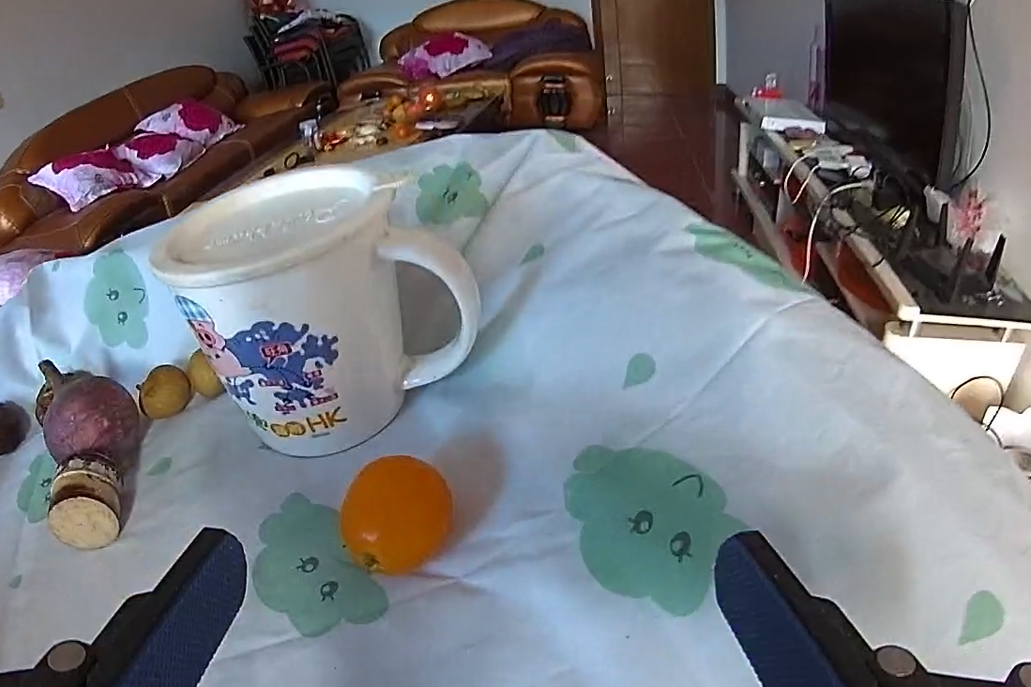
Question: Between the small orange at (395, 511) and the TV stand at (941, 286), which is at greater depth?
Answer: The TV stand

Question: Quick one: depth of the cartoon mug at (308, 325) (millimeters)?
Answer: 193 millimeters

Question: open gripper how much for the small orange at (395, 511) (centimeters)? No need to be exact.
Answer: 4 centimeters

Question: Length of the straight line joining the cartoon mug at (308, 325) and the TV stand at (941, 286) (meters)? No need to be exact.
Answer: 1.06 meters

